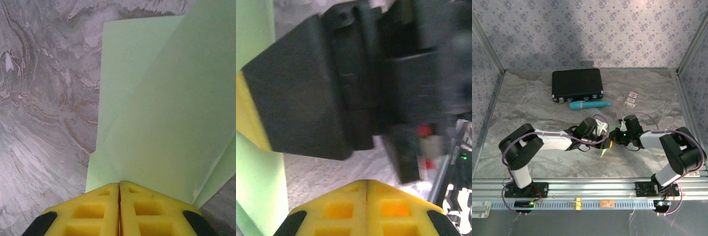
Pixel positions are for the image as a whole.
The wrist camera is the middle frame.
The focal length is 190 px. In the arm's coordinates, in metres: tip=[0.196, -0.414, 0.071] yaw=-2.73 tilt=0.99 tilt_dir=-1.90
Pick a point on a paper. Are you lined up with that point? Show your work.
Paper: at (237, 59)
Spot straight below the gripper: (305, 181)
Gap right in the image ≈ -0.050 m
Gap up in the image ≈ 0.072 m
Image right, in the arm's axes = (cos(yaw), sin(yaw)) = (cos(-2.73), sin(-2.73)) = (-0.916, -0.400)
Image up, in the arm's axes = (-sin(yaw), cos(yaw)) = (0.400, -0.916)
Move = gap right · image right + gap up · image up = -0.050 · (-0.916, -0.400) + 0.072 · (0.400, -0.916) = (0.075, -0.046) m
New position = tip + move = (0.196, -0.414) + (0.075, -0.046) = (0.271, -0.460) m
Length of the move = √(0.075² + (-0.046)²) = 0.088 m
Lined up (within 0.02 m)? 0.088 ≥ 0.02, so no
